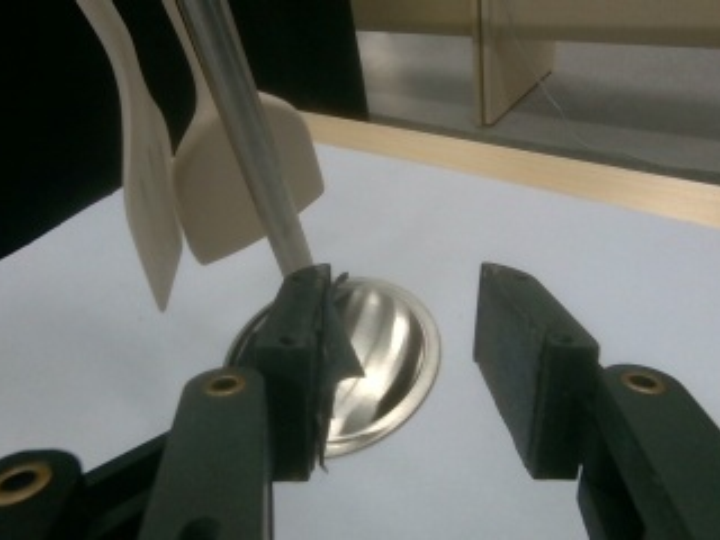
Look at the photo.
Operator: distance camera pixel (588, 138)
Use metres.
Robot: 1.682 meters
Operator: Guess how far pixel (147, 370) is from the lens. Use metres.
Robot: 0.350 meters
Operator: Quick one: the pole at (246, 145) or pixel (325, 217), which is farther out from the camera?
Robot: pixel (325, 217)
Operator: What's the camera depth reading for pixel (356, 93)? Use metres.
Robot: 1.521 meters
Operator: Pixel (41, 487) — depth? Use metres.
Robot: 0.054 meters
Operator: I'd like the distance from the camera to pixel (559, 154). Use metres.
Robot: 1.640 meters
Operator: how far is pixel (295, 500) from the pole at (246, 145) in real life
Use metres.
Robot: 0.185 meters
